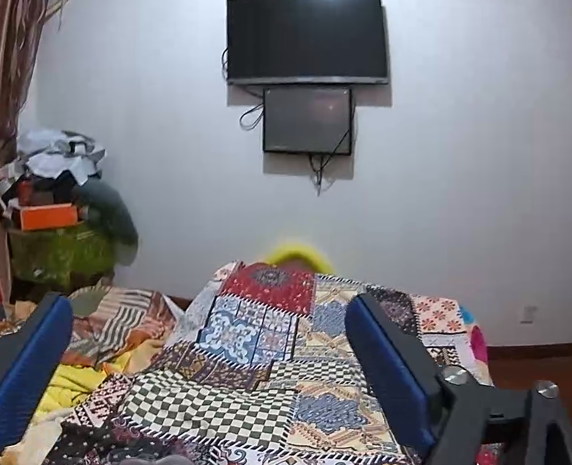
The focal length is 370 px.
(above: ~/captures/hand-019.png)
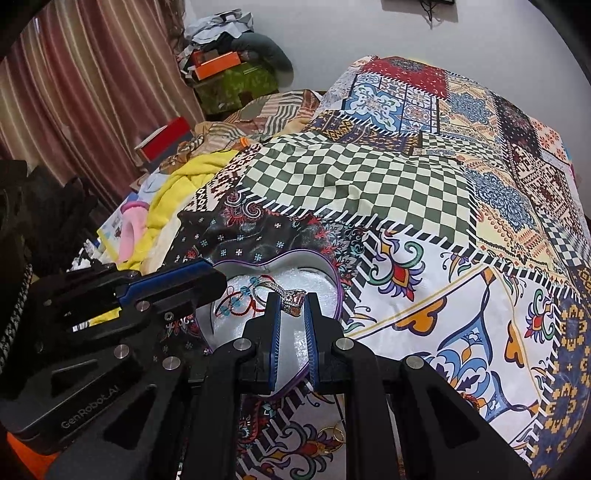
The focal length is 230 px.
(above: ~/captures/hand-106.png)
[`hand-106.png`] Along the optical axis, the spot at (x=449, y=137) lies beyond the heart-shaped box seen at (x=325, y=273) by 19.0 cm.
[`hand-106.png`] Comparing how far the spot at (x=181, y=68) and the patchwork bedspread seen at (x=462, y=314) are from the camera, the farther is the spot at (x=181, y=68).
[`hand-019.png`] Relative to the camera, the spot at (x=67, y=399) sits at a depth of 53.9 cm.
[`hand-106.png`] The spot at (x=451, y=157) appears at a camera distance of 24.7 cm.
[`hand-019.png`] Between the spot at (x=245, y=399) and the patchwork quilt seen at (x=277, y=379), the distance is 13.8 cm.
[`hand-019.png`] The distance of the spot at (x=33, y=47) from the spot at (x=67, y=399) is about 217.7 cm.
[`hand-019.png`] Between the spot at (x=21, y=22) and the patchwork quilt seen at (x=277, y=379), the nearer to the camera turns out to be the patchwork quilt seen at (x=277, y=379).
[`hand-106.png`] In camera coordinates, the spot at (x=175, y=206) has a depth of 37.5 cm.
